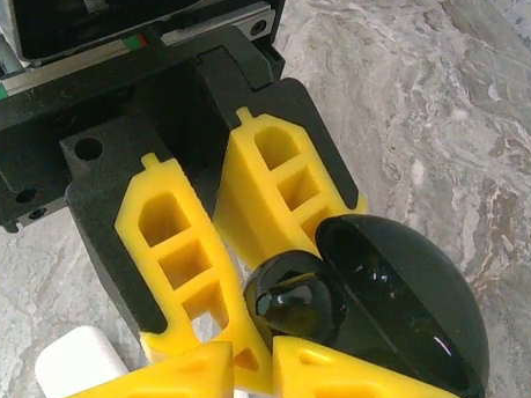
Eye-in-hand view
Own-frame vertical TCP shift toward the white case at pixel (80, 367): Down.
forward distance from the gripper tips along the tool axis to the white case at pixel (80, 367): 0.13 m.
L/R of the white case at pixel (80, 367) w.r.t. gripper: Left.
